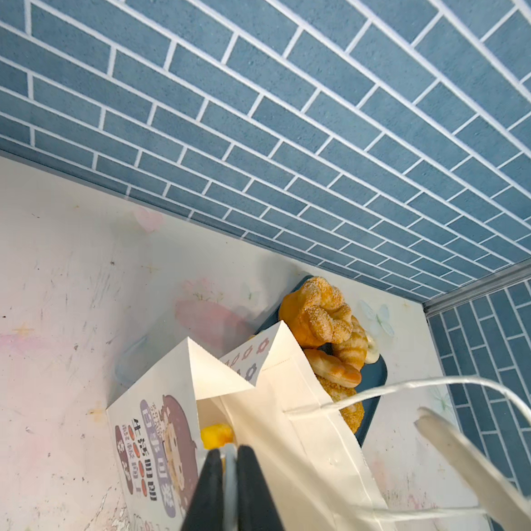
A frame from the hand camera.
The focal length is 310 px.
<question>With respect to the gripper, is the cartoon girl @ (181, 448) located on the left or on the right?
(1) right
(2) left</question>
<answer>(2)</answer>
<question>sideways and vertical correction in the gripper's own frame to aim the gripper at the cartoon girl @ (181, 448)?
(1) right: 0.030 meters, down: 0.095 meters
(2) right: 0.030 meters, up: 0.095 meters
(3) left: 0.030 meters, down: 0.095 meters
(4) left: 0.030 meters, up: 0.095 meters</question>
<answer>(3)</answer>
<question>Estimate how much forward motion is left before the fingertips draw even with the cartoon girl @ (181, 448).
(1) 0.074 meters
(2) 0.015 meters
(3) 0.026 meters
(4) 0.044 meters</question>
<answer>(1)</answer>
